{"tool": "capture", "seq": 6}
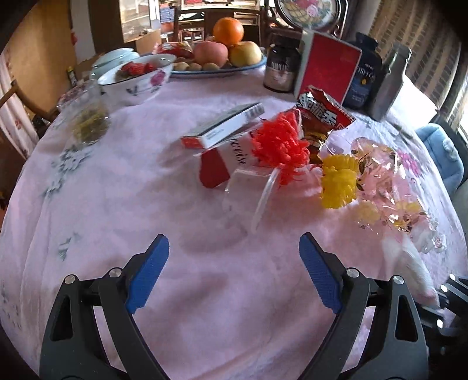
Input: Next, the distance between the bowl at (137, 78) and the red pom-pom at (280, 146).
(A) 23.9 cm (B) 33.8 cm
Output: A
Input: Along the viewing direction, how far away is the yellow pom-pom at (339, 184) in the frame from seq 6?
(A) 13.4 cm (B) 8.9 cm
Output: A
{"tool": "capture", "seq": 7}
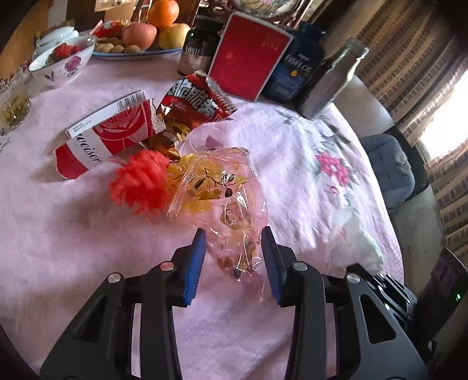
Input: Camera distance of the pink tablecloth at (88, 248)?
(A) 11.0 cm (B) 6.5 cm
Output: A
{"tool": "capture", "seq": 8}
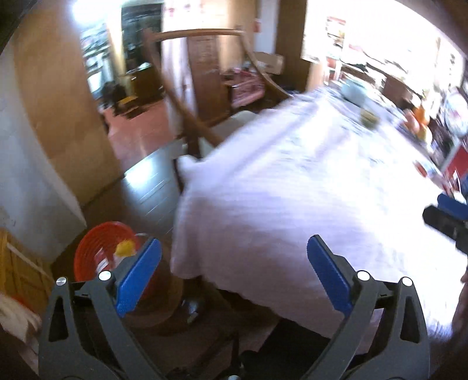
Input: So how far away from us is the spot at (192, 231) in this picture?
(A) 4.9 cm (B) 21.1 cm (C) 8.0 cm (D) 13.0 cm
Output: B
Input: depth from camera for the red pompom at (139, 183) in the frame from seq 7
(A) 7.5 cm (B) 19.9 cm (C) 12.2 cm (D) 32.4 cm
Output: C
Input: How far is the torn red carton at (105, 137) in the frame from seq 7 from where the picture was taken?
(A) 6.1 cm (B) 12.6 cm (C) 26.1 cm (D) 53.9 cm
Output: B
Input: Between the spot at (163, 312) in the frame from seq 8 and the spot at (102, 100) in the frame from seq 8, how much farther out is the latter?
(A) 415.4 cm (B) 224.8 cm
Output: B
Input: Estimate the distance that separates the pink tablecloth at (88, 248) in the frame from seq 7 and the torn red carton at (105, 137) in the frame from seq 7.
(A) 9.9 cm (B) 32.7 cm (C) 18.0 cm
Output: A
